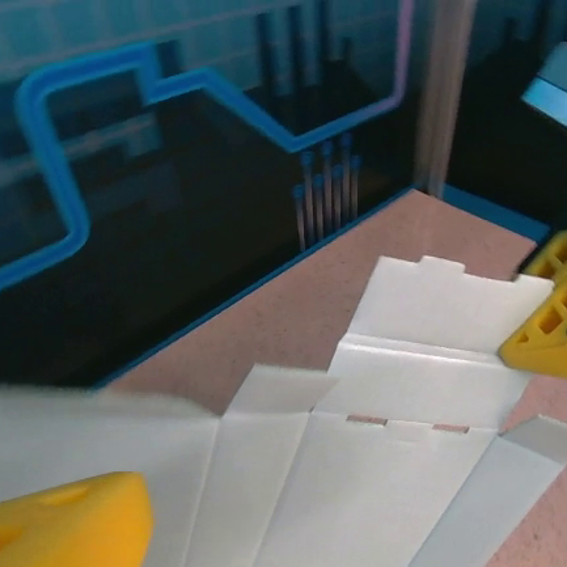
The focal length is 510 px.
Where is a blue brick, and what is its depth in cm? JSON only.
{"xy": [24, 33], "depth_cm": 36.4}
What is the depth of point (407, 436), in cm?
24.8
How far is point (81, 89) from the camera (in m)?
0.408
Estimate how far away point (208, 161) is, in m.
0.534
